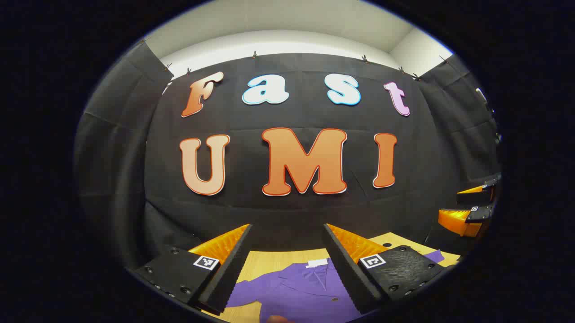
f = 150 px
Check whether the distance from the camera to the tabletop at (x=265, y=262) exceeds 31 cm. Return a boolean. true
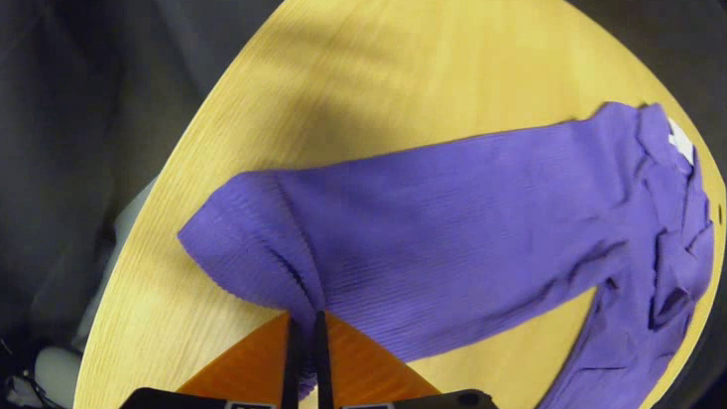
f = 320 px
Check whether the distance from the camera to the wooden table at (x=369, y=73) exceeds 40 cm. Return a boolean. false
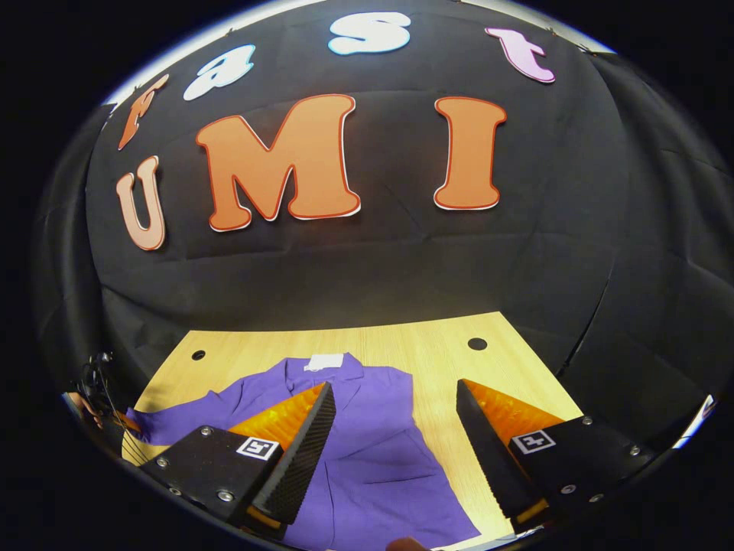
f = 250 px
Check whether the distance from the camera to the white neck label at (x=325, y=361) exceeds 110 cm. Return a boolean. false
